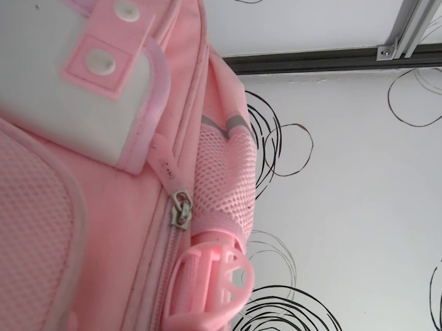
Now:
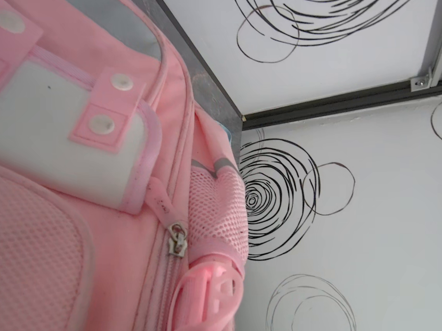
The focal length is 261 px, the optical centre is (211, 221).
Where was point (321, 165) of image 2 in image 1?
[284, 125]
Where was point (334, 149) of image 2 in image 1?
[298, 110]
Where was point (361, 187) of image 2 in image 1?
[318, 152]
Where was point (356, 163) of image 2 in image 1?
[316, 127]
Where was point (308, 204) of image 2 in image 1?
[268, 163]
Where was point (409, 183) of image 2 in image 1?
[359, 152]
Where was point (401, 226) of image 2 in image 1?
[346, 192]
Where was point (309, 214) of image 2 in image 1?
[268, 173]
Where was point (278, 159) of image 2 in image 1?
hidden
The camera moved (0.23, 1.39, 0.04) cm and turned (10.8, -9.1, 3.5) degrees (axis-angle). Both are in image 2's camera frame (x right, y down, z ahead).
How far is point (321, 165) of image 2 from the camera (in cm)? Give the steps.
Match in image 1: (284, 125)
Lens distortion: small, but non-square pixels can throw off triangulation
Depth ≈ 63.3 cm
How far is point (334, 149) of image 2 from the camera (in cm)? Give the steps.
Match in image 1: (298, 110)
Lens distortion: small, but non-square pixels can throw off triangulation
Depth ≈ 62.4 cm
